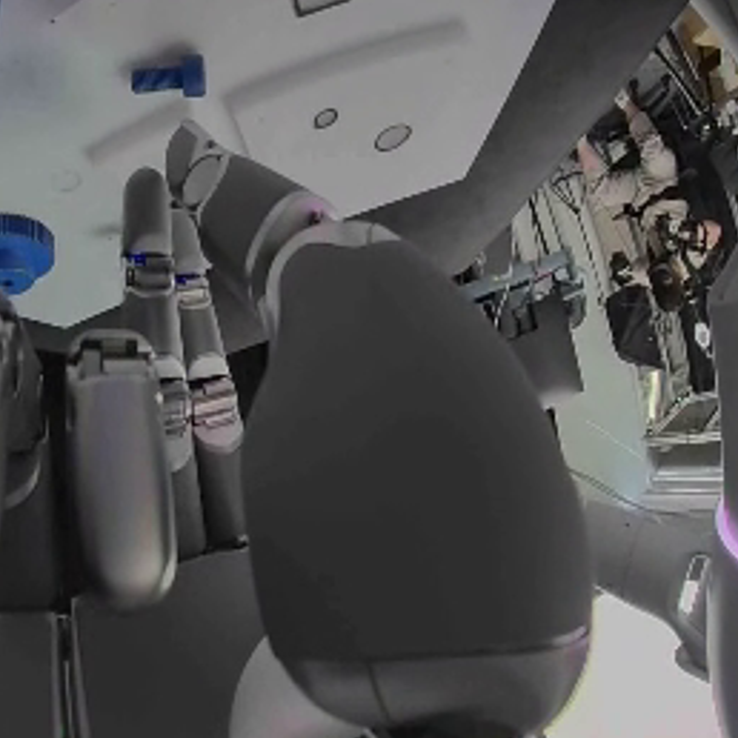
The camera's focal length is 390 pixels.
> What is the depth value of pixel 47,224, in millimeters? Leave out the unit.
154
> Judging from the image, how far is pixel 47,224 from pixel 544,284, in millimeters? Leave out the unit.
1739
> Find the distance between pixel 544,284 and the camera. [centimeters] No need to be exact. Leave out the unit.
160
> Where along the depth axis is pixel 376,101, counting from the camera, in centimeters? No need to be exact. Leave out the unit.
17
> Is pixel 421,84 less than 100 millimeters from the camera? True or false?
false
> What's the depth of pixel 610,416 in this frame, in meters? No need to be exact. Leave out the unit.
2.76
